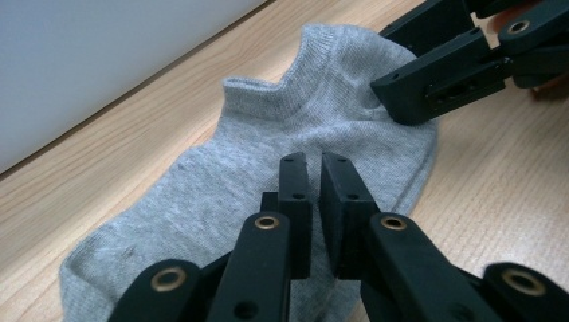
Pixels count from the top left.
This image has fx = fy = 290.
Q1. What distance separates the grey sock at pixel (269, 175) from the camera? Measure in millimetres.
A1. That's 101 mm.

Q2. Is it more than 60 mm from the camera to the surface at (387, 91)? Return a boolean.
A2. True

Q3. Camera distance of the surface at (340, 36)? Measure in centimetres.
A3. I'd say 10.3 cm.

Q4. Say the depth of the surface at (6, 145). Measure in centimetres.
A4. 12.3 cm from the camera.

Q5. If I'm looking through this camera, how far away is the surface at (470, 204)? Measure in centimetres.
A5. Close to 11.0 cm.

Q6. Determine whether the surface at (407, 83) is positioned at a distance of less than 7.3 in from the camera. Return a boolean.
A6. True

